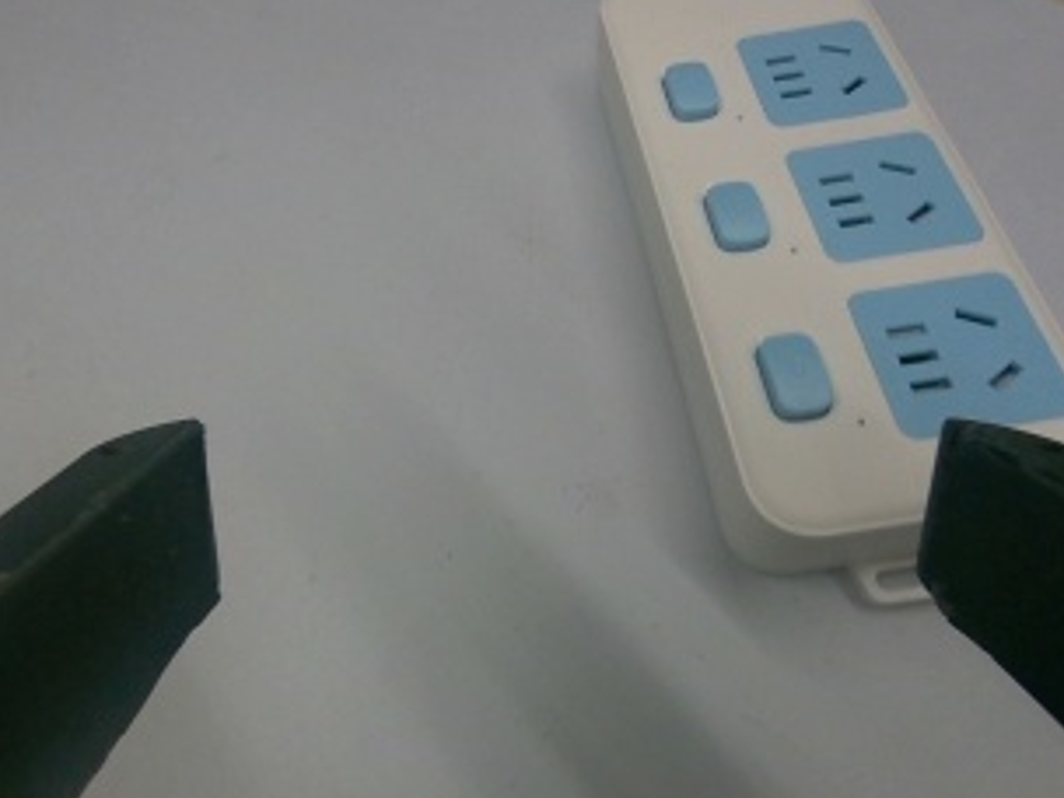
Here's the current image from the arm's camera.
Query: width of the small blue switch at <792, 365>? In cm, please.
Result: Just about 1.2 cm.
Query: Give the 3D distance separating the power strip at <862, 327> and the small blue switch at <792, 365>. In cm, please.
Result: Straight line: 1.8 cm.
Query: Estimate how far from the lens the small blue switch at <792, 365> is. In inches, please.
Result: Looks like 5.9 in.
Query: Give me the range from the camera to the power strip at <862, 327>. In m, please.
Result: 0.153 m.
